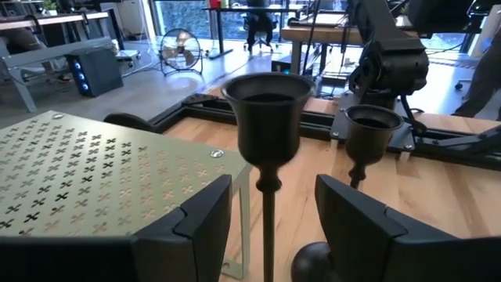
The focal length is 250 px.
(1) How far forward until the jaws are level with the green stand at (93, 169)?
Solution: Approx. 0.052 meters.
